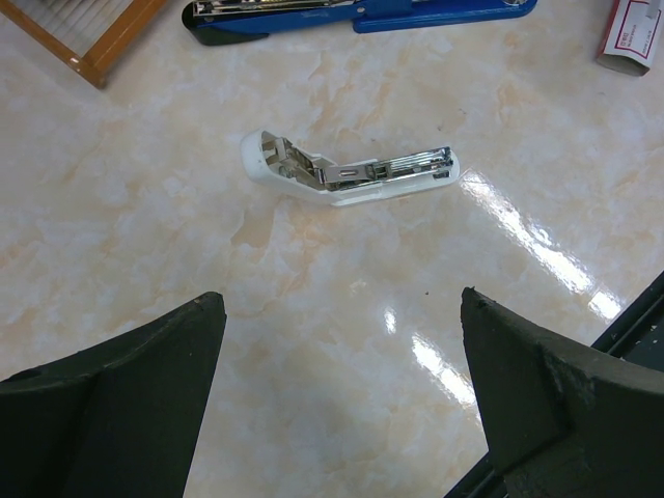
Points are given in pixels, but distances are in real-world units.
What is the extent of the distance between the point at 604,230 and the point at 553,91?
0.387 feet

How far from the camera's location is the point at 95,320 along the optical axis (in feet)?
1.07

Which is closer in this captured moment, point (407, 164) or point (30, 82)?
point (407, 164)

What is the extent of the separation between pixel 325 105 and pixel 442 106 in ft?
0.31

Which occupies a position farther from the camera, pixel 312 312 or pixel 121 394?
pixel 312 312

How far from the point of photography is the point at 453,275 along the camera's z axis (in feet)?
1.02

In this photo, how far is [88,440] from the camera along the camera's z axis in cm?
7.2

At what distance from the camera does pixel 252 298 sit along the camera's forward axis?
319 millimetres

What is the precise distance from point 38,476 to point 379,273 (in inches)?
10.39

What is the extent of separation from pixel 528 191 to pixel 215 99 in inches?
10.53

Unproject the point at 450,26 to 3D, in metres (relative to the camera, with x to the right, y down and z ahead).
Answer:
(0.095, -0.187, 0.336)

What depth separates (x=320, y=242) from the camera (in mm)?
321

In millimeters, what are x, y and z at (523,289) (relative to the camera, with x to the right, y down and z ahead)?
(141, 31, 306)

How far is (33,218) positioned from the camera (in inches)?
13.38

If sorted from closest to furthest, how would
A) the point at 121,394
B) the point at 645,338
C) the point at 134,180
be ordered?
the point at 121,394, the point at 645,338, the point at 134,180

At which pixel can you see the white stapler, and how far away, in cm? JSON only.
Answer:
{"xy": [353, 171], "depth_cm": 29.0}

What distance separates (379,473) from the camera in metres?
0.30

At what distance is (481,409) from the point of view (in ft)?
0.41
